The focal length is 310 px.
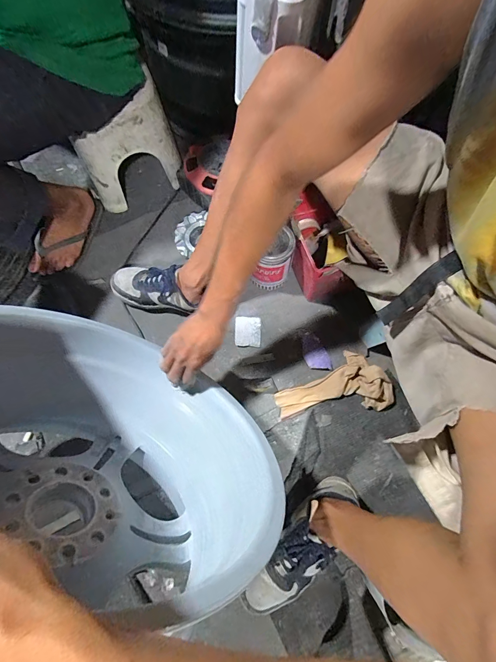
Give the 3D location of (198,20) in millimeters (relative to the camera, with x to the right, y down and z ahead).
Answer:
(-93, -584, 583)

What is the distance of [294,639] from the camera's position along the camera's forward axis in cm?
53.1

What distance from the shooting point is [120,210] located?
0.80 m

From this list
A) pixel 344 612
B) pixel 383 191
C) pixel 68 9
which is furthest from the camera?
pixel 68 9

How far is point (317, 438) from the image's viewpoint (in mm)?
623

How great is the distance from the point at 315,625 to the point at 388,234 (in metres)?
0.67

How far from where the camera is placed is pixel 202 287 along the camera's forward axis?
646mm

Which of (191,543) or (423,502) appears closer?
(191,543)

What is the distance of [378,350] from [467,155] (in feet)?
1.67

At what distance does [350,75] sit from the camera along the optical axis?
0.24 metres

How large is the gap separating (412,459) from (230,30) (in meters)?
0.83

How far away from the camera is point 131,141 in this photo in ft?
2.20

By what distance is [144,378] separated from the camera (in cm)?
57.1

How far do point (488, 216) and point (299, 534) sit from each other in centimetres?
50.5

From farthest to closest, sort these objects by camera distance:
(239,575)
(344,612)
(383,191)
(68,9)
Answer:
(68,9)
(344,612)
(383,191)
(239,575)

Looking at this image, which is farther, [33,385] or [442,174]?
[33,385]

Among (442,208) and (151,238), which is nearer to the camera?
(442,208)

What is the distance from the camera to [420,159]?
0.41 m

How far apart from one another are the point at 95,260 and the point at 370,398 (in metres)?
0.71

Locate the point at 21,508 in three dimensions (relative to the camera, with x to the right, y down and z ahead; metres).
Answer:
(-0.273, 0.214, 0.373)

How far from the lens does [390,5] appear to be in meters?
0.20

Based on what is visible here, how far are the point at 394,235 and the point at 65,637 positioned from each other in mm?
502

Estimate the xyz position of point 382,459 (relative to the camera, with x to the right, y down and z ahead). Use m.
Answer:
(0.270, 0.256, 0.620)
